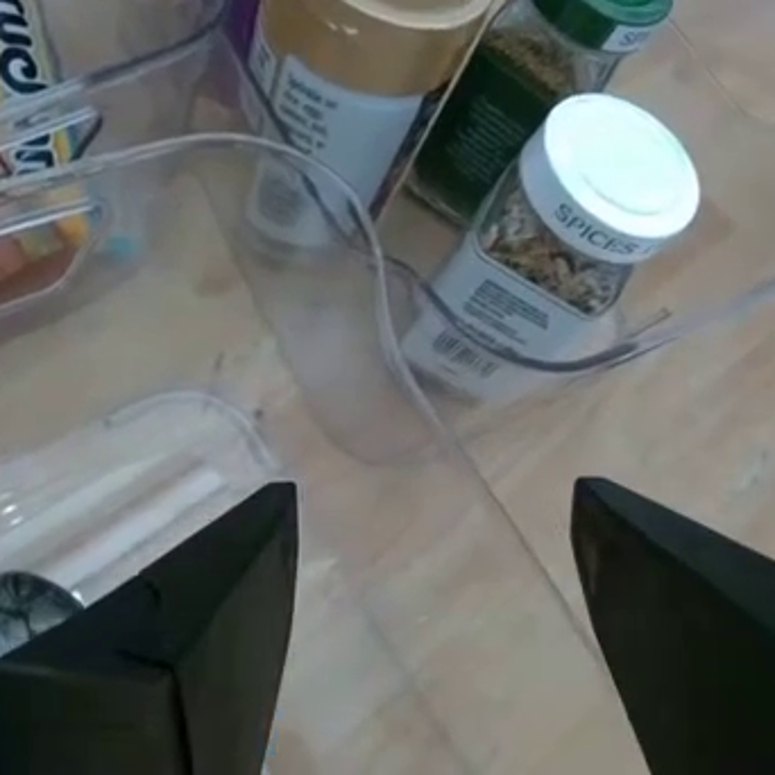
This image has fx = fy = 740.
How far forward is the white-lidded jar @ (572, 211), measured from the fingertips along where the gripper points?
about 3.2 in

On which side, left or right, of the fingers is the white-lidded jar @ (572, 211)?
right

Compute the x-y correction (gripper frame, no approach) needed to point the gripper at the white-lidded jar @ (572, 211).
right 1.6 in, up 1.3 in

